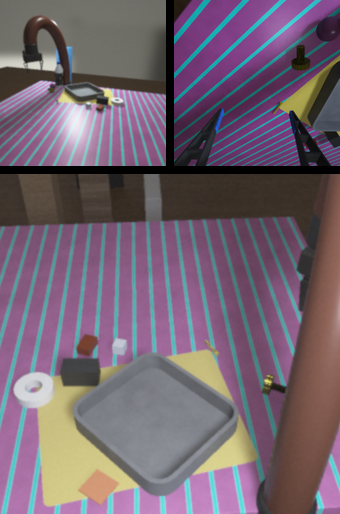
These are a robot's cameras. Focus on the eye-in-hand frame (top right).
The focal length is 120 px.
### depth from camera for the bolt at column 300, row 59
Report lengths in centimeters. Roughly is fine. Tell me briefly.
25 cm or so.

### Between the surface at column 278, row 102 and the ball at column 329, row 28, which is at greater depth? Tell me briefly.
My answer is the surface at column 278, row 102.

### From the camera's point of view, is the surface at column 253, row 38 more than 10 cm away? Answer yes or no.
yes

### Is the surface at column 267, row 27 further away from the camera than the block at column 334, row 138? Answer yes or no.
no

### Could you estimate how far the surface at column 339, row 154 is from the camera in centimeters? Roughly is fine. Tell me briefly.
Approximately 57 cm.

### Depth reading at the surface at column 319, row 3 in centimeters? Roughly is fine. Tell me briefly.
Roughly 22 cm from the viewpoint.

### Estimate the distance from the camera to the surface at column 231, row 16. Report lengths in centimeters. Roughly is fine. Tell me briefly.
Roughly 22 cm.

